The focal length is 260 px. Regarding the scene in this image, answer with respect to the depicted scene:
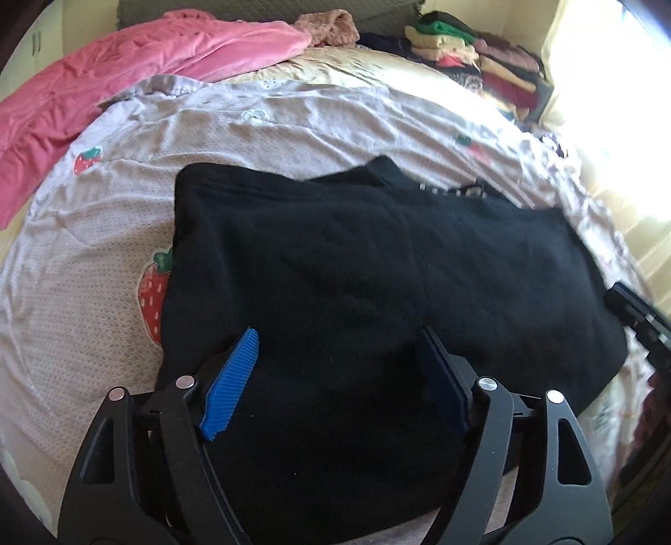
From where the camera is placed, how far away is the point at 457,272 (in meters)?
0.153

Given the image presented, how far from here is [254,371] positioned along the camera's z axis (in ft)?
0.330

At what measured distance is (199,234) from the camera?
0.125m

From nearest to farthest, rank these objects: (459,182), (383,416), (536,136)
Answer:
(383,416) < (459,182) < (536,136)

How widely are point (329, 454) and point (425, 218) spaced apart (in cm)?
15.9

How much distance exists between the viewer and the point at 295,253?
13.7 centimetres

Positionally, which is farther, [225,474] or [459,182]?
[459,182]

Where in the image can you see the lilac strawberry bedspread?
(105, 235)

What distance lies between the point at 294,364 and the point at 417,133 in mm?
319

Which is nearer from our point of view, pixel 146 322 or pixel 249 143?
pixel 146 322

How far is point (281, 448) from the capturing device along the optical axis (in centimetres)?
8.4

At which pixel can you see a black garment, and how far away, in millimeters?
(378, 268), 140 millimeters

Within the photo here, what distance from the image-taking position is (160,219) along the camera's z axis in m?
0.165

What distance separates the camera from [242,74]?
1.631ft

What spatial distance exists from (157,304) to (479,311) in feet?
0.634

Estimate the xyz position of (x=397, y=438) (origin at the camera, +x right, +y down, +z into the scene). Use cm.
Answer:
(2.7, 7.2, 9.0)

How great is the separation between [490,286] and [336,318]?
10.5cm

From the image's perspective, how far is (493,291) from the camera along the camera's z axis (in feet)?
0.474

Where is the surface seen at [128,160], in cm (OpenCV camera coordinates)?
(-23.3, -12.1, 20.4)
